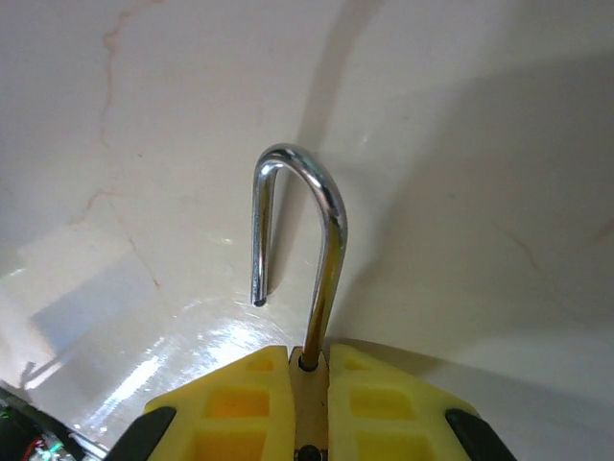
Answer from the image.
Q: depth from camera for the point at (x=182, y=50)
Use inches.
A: ~3 in
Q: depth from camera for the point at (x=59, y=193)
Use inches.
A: ~5 in
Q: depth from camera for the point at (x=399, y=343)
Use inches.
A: ~3 in
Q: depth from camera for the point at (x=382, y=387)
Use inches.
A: ~3 in
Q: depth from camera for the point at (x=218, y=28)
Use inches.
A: ~3 in
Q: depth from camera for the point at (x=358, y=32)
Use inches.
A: ~2 in
